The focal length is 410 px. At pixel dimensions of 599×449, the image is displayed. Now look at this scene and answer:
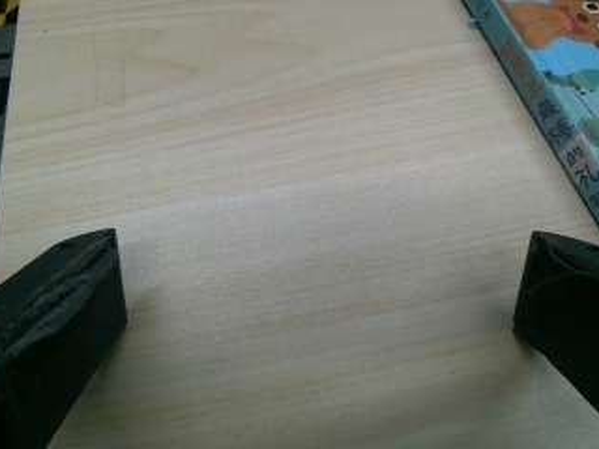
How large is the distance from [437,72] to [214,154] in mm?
81

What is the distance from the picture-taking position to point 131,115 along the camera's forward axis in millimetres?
126

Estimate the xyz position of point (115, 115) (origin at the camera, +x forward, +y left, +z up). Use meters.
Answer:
(0.126, 0.058, 0.035)

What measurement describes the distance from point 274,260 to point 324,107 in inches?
2.17

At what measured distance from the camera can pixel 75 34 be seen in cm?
14.3

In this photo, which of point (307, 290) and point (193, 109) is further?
point (193, 109)

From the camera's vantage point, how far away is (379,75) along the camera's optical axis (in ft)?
0.454

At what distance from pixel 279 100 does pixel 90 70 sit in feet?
0.217

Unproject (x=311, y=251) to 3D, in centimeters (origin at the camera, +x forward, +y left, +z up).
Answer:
(11.0, -0.3, -0.7)

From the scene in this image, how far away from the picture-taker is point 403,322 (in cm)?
10.0

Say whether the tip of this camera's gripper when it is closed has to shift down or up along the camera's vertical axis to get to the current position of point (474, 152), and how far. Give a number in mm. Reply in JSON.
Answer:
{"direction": "up", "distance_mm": 30}

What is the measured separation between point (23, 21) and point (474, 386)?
192 millimetres

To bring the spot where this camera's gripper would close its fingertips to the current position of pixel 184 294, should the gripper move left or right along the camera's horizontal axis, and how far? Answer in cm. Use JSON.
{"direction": "left", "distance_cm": 3.4}

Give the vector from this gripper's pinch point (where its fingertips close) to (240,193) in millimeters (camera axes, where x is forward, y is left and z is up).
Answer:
(3, 22, 16)

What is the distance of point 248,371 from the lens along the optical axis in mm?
93

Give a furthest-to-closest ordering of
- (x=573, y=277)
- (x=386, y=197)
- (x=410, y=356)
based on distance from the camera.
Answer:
(x=386, y=197) → (x=410, y=356) → (x=573, y=277)

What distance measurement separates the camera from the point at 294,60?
0.139 meters

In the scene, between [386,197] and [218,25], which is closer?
[386,197]

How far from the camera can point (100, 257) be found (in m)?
0.079

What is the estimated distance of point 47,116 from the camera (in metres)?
0.126

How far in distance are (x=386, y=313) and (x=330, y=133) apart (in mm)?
58

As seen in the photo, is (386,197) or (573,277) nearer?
(573,277)

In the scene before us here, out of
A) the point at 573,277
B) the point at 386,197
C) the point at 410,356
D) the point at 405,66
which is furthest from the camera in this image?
the point at 405,66

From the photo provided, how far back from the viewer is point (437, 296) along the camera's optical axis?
10.6 centimetres

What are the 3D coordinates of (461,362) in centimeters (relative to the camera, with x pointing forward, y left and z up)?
(9.9, -3.9, -3.3)

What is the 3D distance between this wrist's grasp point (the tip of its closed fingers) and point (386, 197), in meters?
0.026

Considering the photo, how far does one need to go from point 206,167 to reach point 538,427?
0.106m
